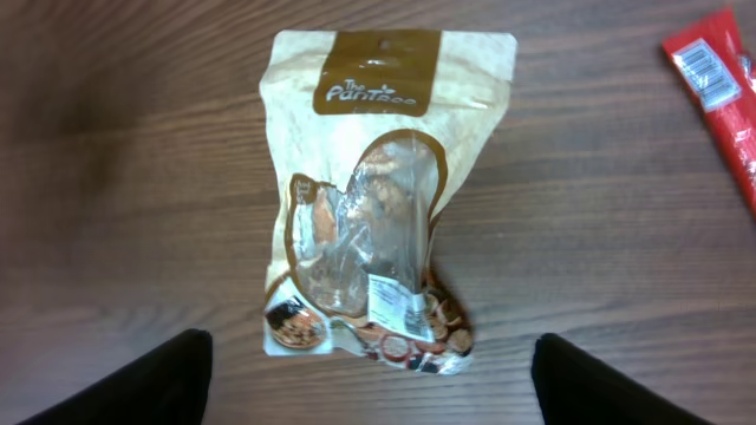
The red packet at (721, 83) vs the white barcode sticker at (402, 306), closer to tool tip?
white barcode sticker
